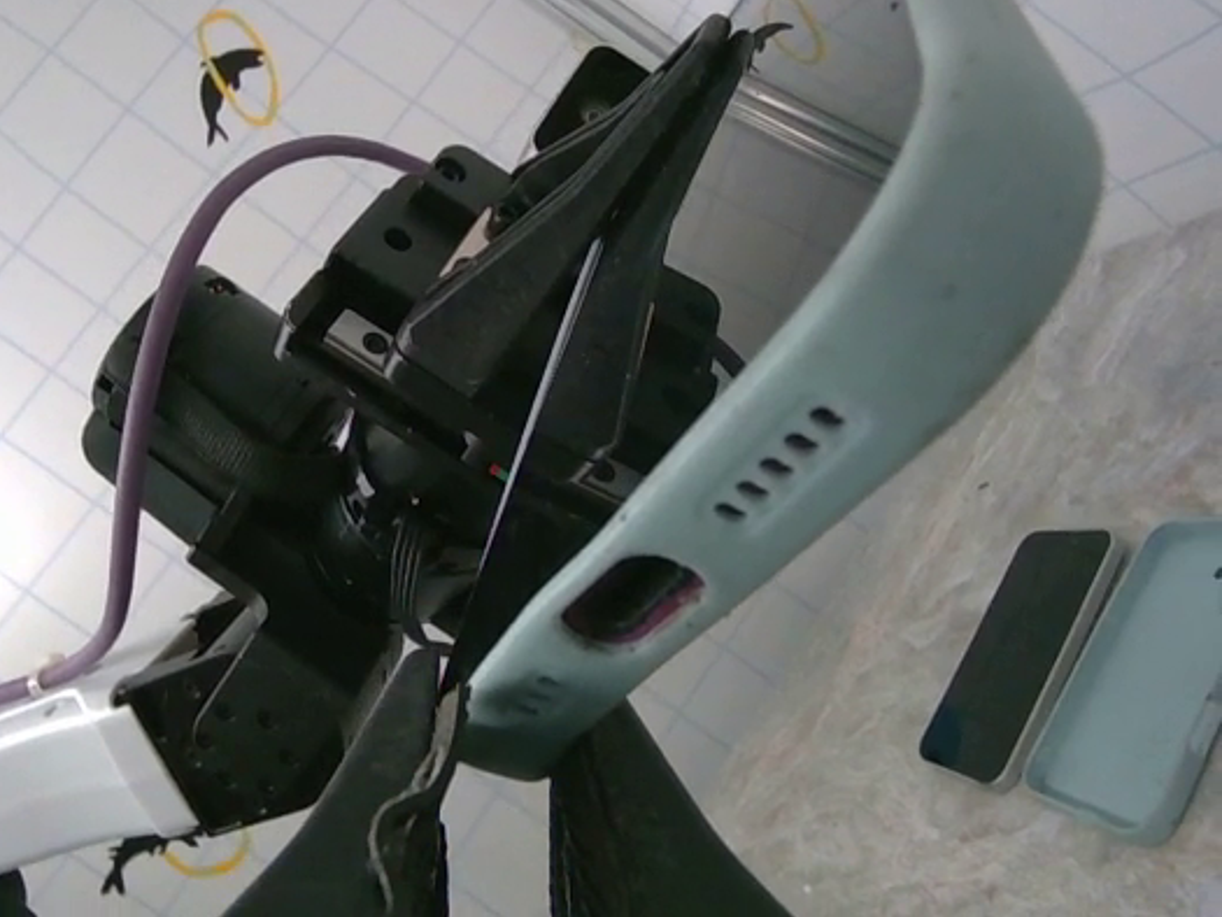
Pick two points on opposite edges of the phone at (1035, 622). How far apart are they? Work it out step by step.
Physical span ≈ 14.3 cm
Endpoints: (961, 773), (1081, 531)
Apparent span = sqrt((1081 - 961)^2 + (773 - 531)^2) = 270 px
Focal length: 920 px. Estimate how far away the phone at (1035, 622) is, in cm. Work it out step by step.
Distance = focal length * physical span / apparent span = 920 * 14.3 / 270 = 48.7 cm
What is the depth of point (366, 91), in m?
0.812
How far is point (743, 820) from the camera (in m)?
0.616
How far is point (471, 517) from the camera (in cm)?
22.2
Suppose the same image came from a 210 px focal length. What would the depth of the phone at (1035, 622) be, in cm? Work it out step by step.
Distance = focal length * physical span / apparent span = 210 * 14.3 / 270 = 11.1 cm
